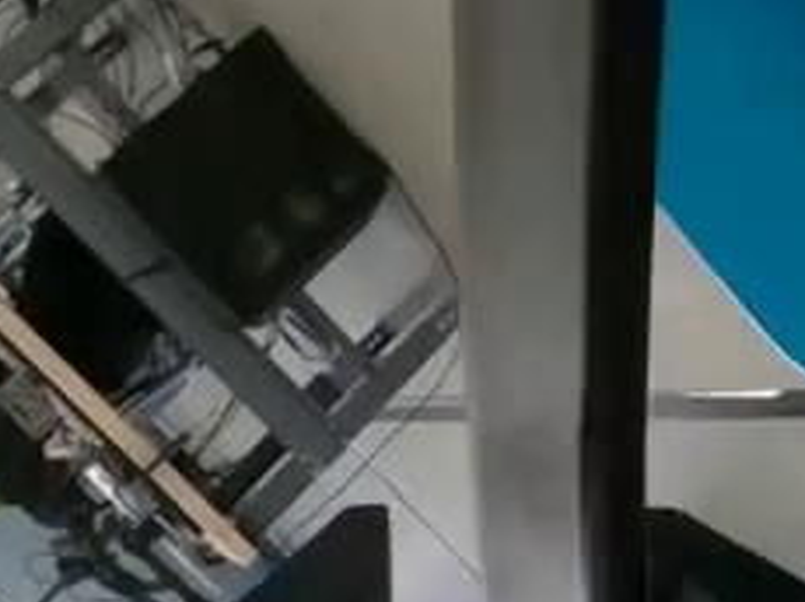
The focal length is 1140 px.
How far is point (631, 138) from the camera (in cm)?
7.5
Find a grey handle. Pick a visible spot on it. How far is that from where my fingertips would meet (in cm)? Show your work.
Where the fingertips would meet: pixel (517, 555), depth: about 11.0 cm
Grey handle: pixel (551, 278), depth: about 8.1 cm
Forward = object depth - fingertip depth = 8.1 - 11.0 = -2.9 cm
Right of the fingertips: about 0.0 cm
Down from the fingertips: about -2.5 cm
Total distance = sqrt(forward^2 + right^2 + down^2) = sqrt((-2.9)^2 + 0.0^2 + (-2.5)^2) = 3.8 cm
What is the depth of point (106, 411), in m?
2.55
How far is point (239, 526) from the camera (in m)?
2.75
